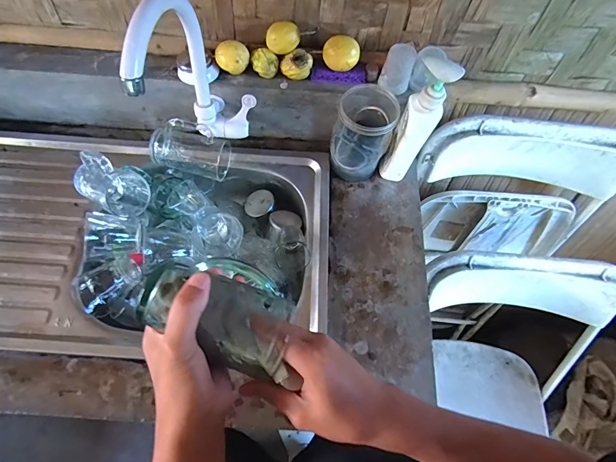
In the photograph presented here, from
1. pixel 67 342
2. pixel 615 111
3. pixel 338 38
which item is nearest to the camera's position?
pixel 67 342

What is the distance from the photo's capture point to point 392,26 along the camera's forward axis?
623 millimetres

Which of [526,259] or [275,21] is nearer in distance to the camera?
[275,21]

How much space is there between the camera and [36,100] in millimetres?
663

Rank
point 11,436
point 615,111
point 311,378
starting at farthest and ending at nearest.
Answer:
point 11,436, point 615,111, point 311,378

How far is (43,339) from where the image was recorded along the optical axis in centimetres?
53.4

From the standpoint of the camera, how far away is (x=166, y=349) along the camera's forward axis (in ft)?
0.899

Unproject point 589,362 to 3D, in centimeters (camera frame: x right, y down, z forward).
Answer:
(90.5, 42.6, 122.2)

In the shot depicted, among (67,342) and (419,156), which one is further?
(419,156)

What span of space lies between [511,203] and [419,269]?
350 mm

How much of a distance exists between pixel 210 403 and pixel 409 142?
0.493 metres

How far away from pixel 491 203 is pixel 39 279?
2.919 ft

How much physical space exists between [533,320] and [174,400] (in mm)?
1462

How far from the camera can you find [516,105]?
720 mm

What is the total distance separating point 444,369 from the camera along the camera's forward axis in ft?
3.341

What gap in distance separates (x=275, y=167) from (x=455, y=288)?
0.535 m

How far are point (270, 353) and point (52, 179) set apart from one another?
0.607 metres

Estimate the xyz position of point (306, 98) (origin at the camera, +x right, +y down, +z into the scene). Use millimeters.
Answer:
(-4, -237, 653)

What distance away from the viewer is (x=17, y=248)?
0.594 metres

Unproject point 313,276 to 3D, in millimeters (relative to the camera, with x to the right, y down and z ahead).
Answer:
(8, 76, 612)

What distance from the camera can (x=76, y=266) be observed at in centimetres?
59.5

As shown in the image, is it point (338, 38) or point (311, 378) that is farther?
point (338, 38)

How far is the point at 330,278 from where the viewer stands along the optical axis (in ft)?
2.016
